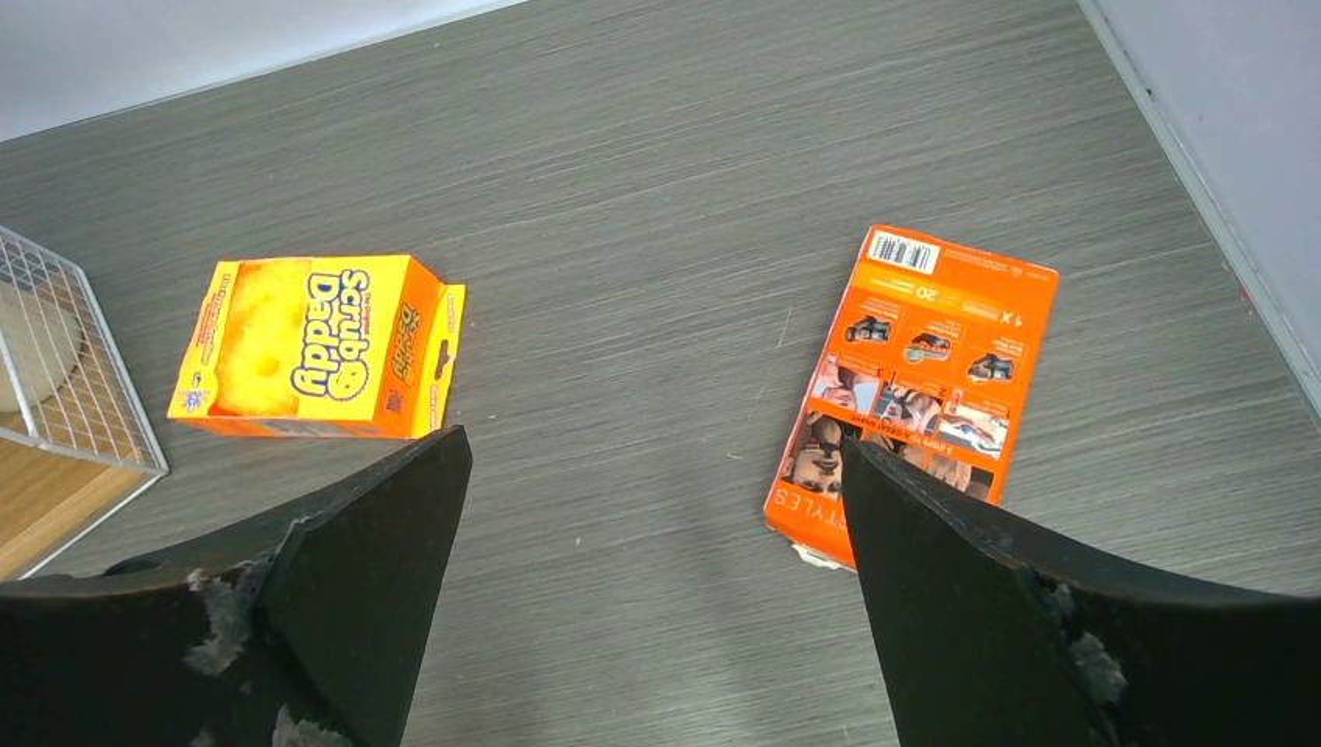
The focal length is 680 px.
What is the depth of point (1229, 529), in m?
0.32
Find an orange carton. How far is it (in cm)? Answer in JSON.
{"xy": [938, 330], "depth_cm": 34.8}
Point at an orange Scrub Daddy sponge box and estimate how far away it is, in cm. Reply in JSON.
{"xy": [318, 358], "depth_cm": 38.3}
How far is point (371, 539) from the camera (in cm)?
10.4
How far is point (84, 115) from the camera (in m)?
0.56
